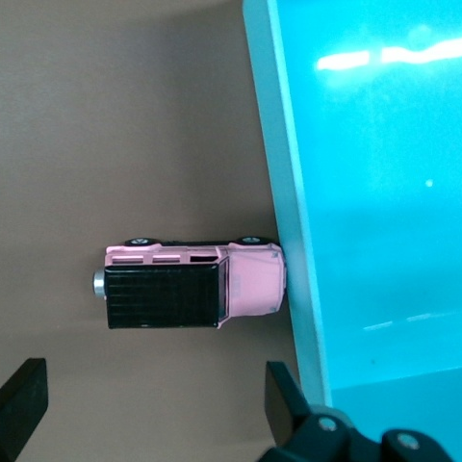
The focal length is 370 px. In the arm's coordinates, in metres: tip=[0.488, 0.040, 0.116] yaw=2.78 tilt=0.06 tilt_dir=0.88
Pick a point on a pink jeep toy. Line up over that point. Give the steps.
Pink jeep toy: at (155, 284)
Spot straight below the gripper: (168, 305)
Offset right in the image ≈ -0.008 m
Offset up in the image ≈ 0.014 m
Image right, in the arm's axes = (cos(yaw), sin(yaw)) = (cos(2.78), sin(2.78)) = (-0.935, 0.354)
Image up, in the arm's axes = (-sin(yaw), cos(yaw)) = (-0.354, -0.935)
Move = offset right × image right + offset up × image up = -0.008 × (-0.935, 0.354) + 0.014 × (-0.354, -0.935) = (0.003, -0.016) m
Target = tip + move = (0.488, 0.040) + (0.003, -0.016) = (0.491, 0.024) m
Distance to move = √(0.003² + (-0.016)²) = 0.016 m
Already lined up (within 0.02 m)? 0.016 < 0.02, so yes
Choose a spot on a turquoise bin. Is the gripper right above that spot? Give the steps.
Turquoise bin: at (372, 87)
Spot straight below the gripper: (168, 305)
Offset right in the image ≈ 0.141 m
Offset up in the image ≈ 0.140 m
Image right, in the arm's axes = (cos(yaw), sin(yaw)) = (cos(2.78), sin(2.78)) = (-0.935, 0.354)
Image up, in the arm's axes = (-sin(yaw), cos(yaw)) = (-0.354, -0.935)
Move = offset right × image right + offset up × image up = 0.141 × (-0.935, 0.354) + 0.140 × (-0.354, -0.935) = (-0.181, -0.081) m
Target = tip + move = (0.488, 0.040) + (-0.181, -0.081) = (0.307, -0.041) m
Distance to move = √((-0.181)² + (-0.081)²) = 0.198 m
Lined up (within 0.02 m)? 0.198 ≥ 0.02, so no
